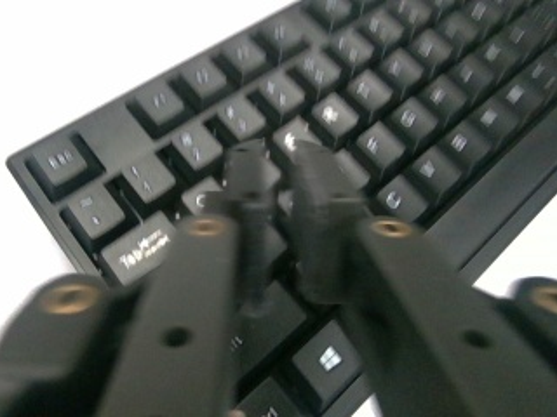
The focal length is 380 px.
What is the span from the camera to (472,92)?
6.07 inches

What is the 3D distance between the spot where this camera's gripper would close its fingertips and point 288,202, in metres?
0.009

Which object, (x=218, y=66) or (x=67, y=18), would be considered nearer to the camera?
(x=218, y=66)

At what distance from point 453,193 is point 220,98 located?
9.0cm

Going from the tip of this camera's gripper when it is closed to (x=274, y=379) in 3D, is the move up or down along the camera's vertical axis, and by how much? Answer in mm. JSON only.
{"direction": "down", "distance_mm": 51}

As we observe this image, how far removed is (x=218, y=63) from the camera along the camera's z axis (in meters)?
0.141

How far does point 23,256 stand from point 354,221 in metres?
0.110

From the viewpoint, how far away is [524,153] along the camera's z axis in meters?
0.148

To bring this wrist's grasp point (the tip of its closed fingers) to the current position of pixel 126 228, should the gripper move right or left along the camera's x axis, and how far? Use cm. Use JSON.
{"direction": "left", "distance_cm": 4.3}

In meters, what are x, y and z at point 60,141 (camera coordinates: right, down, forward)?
(-0.070, -0.022, 0.116)

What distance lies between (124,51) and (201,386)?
158 millimetres

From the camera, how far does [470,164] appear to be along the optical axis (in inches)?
5.54

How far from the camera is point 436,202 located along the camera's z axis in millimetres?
134

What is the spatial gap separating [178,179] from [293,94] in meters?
0.052

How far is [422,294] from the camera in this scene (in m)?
0.062

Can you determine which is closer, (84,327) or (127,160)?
(84,327)

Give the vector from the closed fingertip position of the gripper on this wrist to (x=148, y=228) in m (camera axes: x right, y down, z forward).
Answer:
(-0.036, 0.011, 0.003)

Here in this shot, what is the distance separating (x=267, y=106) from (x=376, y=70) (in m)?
0.049

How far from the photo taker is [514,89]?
0.158 metres

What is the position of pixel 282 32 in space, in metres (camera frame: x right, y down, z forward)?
(0.001, -0.070, 0.149)

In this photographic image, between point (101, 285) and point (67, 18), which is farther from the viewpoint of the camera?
point (67, 18)

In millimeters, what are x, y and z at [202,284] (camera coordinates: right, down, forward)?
(-13, 13, 62)

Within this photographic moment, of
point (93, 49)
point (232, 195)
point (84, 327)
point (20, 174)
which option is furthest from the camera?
point (93, 49)

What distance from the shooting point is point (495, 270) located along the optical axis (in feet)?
0.482

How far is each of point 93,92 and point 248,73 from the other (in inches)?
2.58

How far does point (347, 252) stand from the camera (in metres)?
0.082

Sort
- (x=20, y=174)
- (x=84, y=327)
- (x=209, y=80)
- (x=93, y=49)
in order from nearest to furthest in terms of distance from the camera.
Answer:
1. (x=84, y=327)
2. (x=20, y=174)
3. (x=209, y=80)
4. (x=93, y=49)
